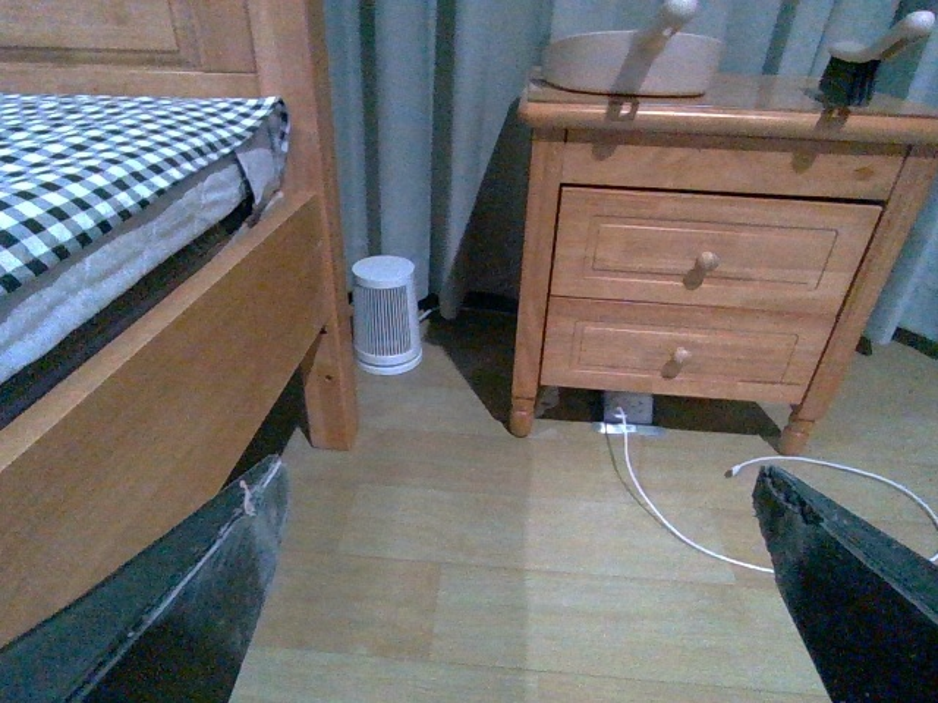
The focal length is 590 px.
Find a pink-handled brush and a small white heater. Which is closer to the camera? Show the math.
Pink-handled brush: at (869, 62), depth: about 63.4 cm
Small white heater: at (386, 314), depth: about 97.8 cm
Comparison: 63.4 < 97.8
Answer: pink-handled brush
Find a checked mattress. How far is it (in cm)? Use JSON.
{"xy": [103, 161], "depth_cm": 37.9}
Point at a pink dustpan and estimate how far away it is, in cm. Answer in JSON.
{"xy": [635, 62], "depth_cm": 64.2}
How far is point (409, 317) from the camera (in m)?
1.01
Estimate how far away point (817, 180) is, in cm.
67.9
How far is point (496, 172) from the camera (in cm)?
104.8
